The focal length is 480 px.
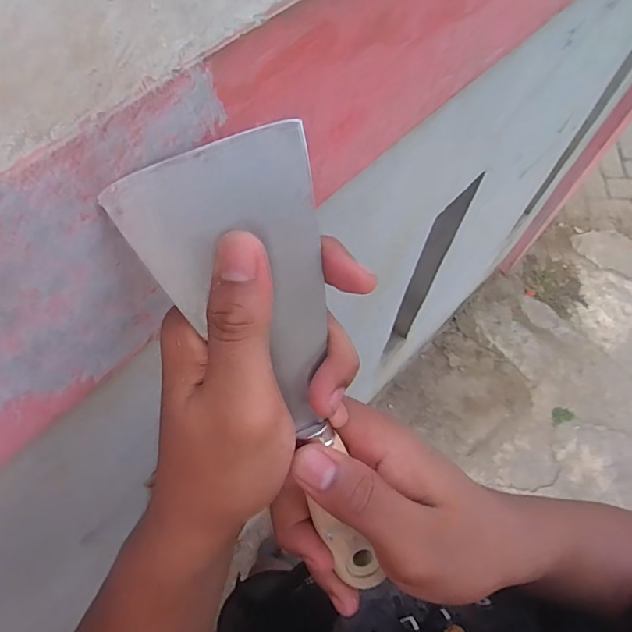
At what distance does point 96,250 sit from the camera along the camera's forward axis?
0.576ft

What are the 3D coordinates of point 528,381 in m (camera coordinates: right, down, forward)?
(0.792, 0.246, 1.794)

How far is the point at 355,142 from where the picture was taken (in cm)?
25.8

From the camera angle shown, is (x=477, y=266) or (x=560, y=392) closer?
(x=477, y=266)

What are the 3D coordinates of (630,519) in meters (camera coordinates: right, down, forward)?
(0.224, 0.145, 0.343)

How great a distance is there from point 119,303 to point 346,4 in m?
0.149

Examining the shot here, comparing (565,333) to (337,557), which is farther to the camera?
(565,333)

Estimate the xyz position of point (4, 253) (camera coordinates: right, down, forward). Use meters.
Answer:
(-0.095, -0.019, 0.146)

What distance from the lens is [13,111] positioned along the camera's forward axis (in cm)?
13.9

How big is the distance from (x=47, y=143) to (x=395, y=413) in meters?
1.663

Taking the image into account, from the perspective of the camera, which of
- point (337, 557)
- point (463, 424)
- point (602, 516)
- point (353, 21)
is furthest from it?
point (463, 424)

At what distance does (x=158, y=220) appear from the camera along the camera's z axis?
165mm

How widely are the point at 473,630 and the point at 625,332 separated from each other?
200.3 cm

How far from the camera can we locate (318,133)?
8.79 inches

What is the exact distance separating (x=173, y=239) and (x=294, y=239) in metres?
0.043

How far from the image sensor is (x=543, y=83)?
540 mm

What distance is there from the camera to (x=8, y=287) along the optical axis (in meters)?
0.157

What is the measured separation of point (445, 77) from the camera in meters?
0.288

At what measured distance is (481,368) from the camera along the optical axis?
1.802 meters

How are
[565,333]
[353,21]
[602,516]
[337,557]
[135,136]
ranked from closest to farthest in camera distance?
[135,136] → [353,21] → [337,557] → [602,516] → [565,333]

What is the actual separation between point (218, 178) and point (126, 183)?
3.0cm

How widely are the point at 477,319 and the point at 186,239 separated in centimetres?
179.8

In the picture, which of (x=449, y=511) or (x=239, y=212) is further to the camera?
(x=449, y=511)
